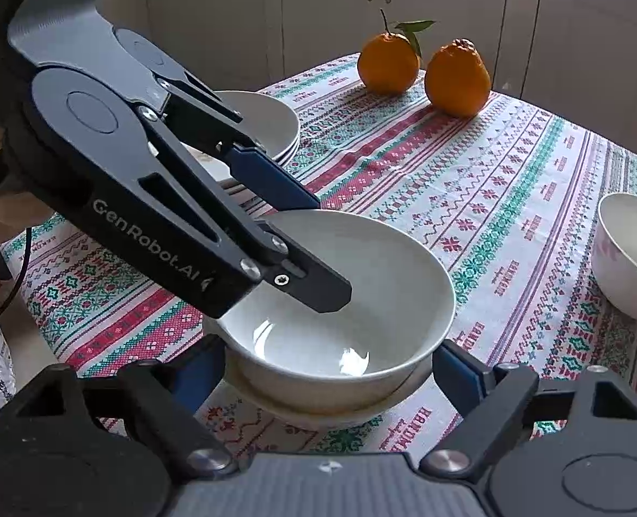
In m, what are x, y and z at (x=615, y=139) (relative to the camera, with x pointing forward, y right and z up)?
(0.833, 0.789, 0.313)

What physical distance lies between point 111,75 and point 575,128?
21.62 inches

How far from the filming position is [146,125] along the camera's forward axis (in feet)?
0.380

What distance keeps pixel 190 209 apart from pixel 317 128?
13.48 inches

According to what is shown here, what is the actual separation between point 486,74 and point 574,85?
2.216 feet

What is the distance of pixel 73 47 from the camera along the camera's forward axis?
0.339ft

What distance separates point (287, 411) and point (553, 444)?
92 millimetres

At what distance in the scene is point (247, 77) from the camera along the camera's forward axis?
149.5cm

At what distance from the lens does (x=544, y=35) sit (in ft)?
2.617

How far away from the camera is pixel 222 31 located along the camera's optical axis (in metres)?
1.417

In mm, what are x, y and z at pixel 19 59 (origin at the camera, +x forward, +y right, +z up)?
(78, -82, 54)

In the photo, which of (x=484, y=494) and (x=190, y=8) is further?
(x=190, y=8)

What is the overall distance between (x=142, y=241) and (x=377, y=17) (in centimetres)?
120.5

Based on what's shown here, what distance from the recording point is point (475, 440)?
0.204 feet

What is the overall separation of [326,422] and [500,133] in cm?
41.3

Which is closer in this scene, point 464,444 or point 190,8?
point 464,444

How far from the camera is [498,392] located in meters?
0.081

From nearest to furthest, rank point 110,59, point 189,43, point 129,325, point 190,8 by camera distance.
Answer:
point 110,59, point 129,325, point 190,8, point 189,43

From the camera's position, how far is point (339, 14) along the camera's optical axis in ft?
3.626

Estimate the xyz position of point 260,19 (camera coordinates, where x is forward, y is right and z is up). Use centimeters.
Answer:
(128.1, -21.6, 86.4)

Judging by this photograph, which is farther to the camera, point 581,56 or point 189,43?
point 189,43

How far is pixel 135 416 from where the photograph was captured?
0.075 m

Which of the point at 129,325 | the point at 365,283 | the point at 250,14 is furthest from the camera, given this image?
the point at 250,14
